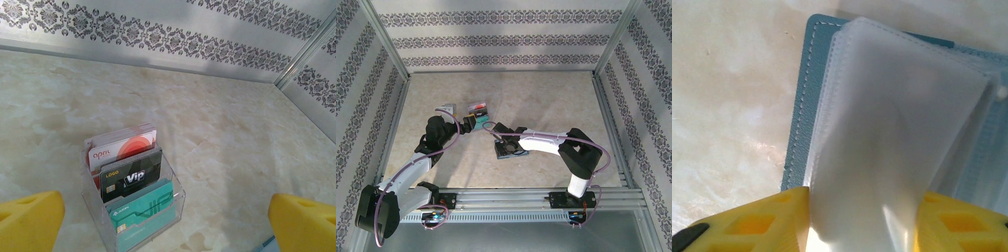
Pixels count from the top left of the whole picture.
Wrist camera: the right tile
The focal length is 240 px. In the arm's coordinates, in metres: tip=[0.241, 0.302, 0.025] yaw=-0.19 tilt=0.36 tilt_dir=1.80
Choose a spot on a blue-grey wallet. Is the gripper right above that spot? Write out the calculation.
Blue-grey wallet: pixel (798, 142)
Going straight down, the gripper lands at: (857, 198)
Error right in the picture ~ -0.028 m
Error up in the picture ~ 0.018 m
Picture right, in the arm's axes = (cos(yaw), sin(yaw)) = (cos(-0.19), sin(-0.19)) = (0.982, -0.189)
Picture up, in the arm's axes = (-sin(yaw), cos(yaw)) = (0.189, 0.982)
Move = error right * picture right + error up * picture up = -0.028 * (0.982, -0.189) + 0.018 * (0.189, 0.982) = (-0.024, 0.023) m
Goal = tip + move = (0.241, 0.302) + (-0.024, 0.023) = (0.217, 0.325) m
Distance to move = sqrt((-0.024)**2 + 0.023**2) = 0.033 m
Lined up (within 0.02 m)? 0.033 >= 0.02, so no
